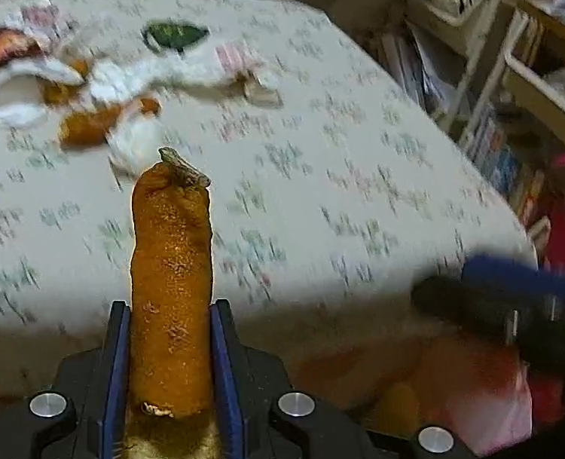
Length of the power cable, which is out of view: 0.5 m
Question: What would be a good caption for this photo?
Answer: A gripper holds a brownish-orange, roughly cylindrical object near a table with a floral cover.

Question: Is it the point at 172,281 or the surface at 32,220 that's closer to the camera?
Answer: The nearer to the camera, of the point at 172,281 and the surface at 32,220, is the point at 172,281.

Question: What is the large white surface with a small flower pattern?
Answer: It is a tabletop with a floral cover.

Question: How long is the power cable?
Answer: 0.5 m

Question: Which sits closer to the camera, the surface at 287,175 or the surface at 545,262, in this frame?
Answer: The surface at 287,175 and the surface at 545,262 differ in depth, and the closer of them is the surface at 287,175.

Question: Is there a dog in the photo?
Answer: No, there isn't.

